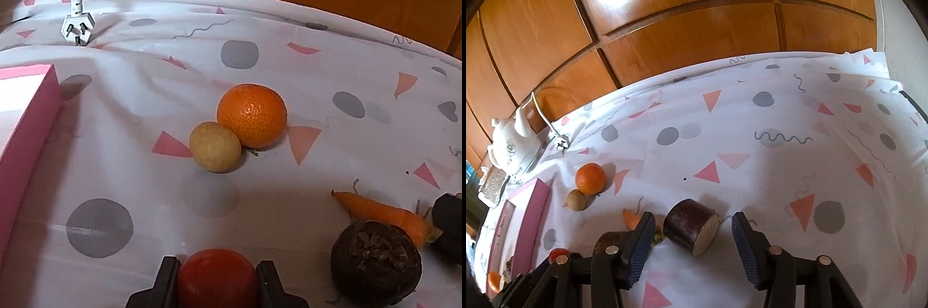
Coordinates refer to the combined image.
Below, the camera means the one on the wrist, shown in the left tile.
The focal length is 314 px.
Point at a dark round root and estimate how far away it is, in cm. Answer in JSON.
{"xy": [376, 270], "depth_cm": 11.2}
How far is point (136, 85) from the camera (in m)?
0.198
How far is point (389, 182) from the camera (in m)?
0.181
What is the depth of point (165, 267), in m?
0.110
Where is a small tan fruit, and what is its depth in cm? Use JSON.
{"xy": [214, 146], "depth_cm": 15.3}
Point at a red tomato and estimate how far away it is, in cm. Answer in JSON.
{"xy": [217, 287], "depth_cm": 10.0}
